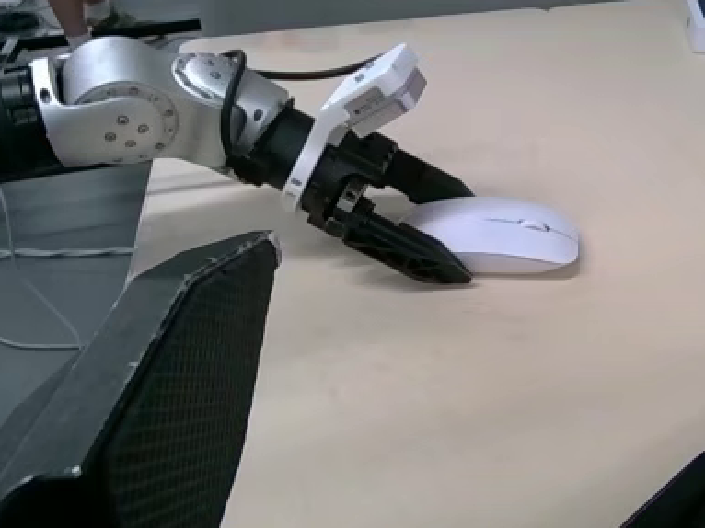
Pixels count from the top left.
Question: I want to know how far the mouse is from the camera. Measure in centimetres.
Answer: About 41.6 cm.

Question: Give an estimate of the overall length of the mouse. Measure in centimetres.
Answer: Approximately 8.9 cm.

